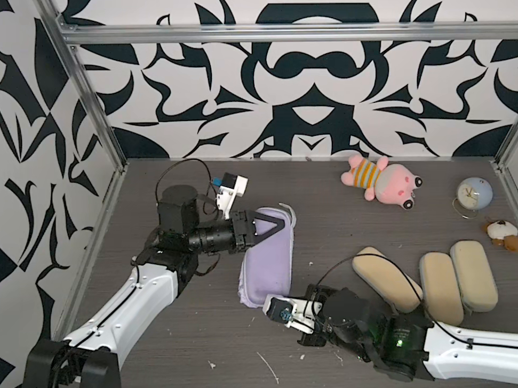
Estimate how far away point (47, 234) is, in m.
0.93
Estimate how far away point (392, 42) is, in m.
1.00
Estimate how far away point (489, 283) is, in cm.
93.6
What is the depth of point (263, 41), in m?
0.98
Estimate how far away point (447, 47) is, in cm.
99.9
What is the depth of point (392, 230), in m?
1.07
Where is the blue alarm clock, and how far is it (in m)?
(475, 194), 1.051 m
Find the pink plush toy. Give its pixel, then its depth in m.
(388, 183), 1.094 m
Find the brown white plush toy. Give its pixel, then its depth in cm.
(503, 233), 103.6 cm
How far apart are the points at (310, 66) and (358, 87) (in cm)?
14.7
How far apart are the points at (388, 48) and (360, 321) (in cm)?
72.1
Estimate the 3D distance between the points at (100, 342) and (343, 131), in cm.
91.1
